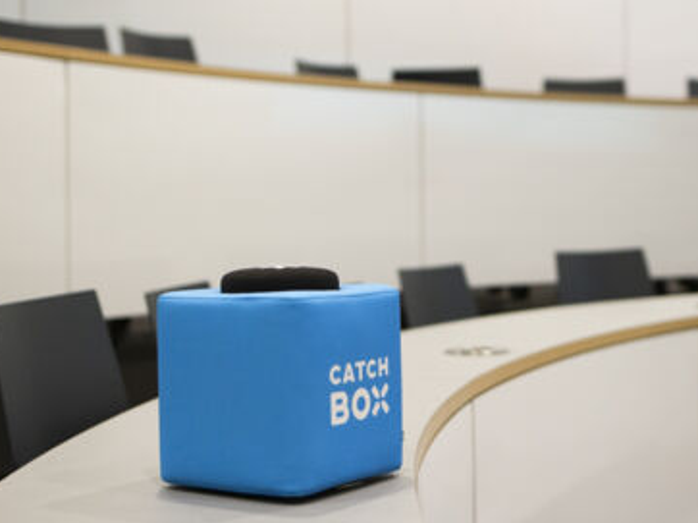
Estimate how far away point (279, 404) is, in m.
0.988
